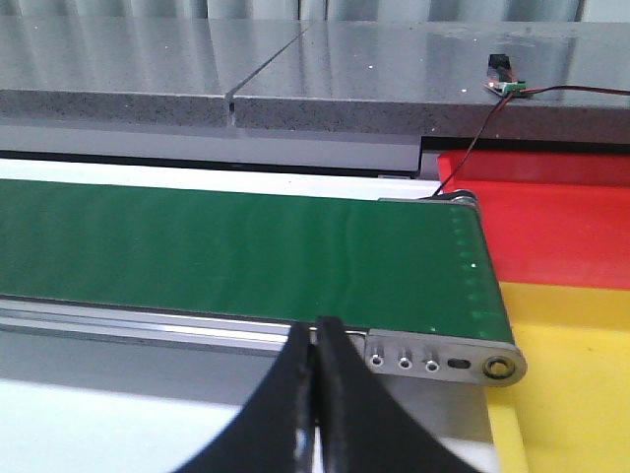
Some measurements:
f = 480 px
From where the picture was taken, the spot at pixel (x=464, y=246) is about 31.9cm away.
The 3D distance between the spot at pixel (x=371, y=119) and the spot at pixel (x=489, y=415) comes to 35.4cm.
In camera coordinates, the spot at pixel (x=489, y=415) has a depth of 25.4cm.
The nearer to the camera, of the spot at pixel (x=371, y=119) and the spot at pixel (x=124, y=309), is the spot at pixel (x=124, y=309).
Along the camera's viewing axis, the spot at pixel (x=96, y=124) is 60.4cm out.
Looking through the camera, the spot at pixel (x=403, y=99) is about 52.8cm away.
